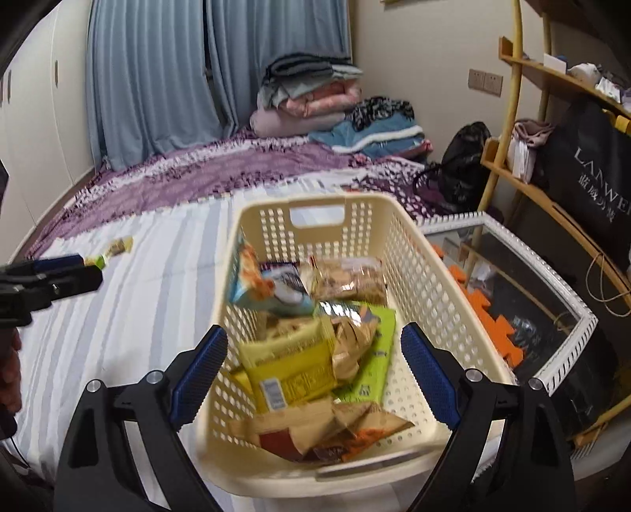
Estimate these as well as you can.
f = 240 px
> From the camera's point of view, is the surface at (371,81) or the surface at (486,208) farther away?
The surface at (371,81).
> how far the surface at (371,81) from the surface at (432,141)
66.6 cm.
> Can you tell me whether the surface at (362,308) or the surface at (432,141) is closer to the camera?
The surface at (362,308).
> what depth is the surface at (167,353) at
23.2 cm.
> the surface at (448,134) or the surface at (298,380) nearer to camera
The surface at (298,380).
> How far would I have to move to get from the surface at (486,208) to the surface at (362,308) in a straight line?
55.9 cm.
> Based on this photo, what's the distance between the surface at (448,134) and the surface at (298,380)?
115.3 cm.
